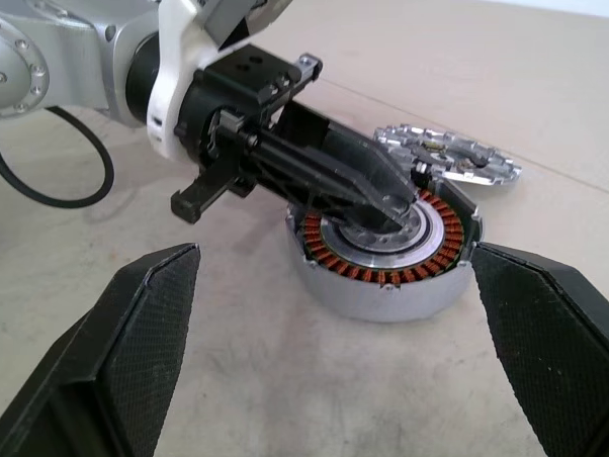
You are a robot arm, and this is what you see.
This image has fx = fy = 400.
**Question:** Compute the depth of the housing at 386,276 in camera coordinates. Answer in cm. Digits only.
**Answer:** 17.2

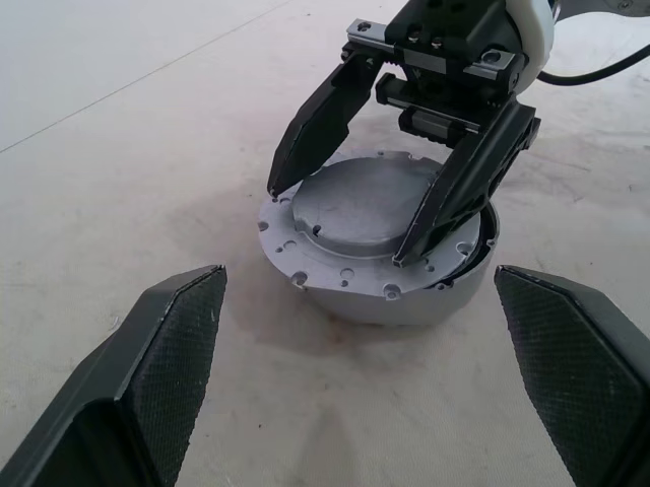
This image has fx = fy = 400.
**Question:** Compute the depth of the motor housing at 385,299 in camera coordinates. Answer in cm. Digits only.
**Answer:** 13.8

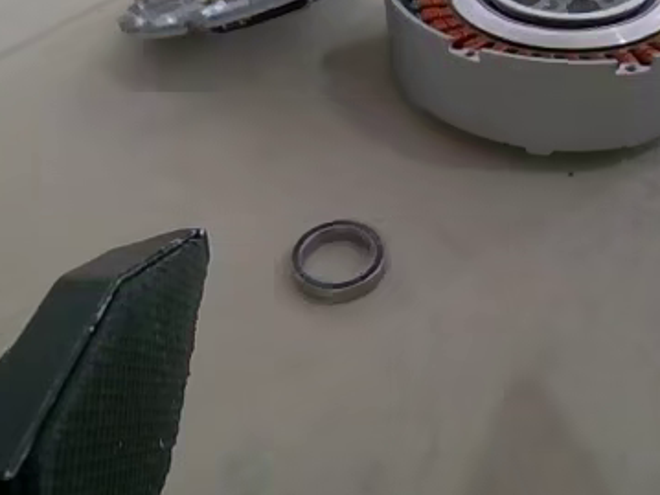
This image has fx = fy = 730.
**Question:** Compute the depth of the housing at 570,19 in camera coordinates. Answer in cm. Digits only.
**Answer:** 16.8

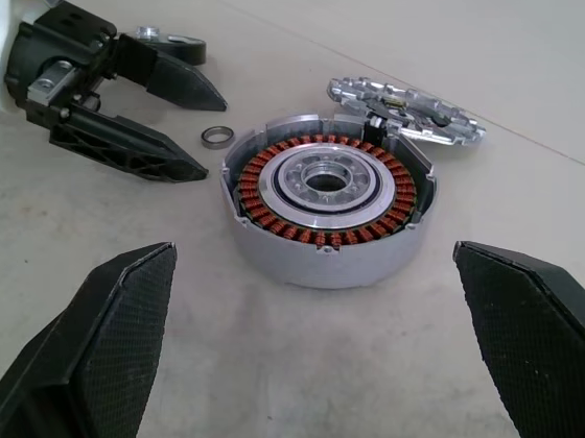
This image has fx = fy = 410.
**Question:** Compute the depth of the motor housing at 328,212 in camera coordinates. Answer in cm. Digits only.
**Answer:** 16.8

